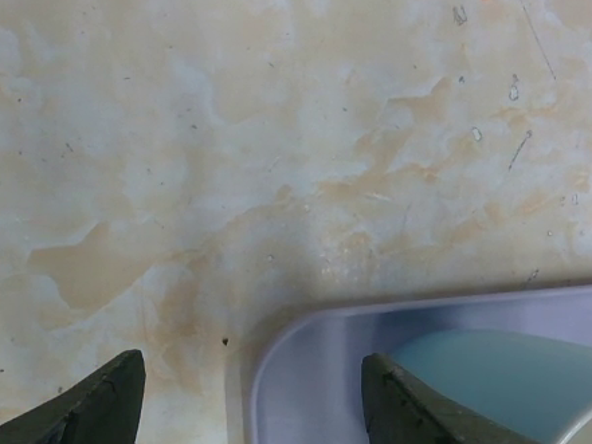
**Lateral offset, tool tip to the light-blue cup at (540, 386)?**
Right 7.5 cm.

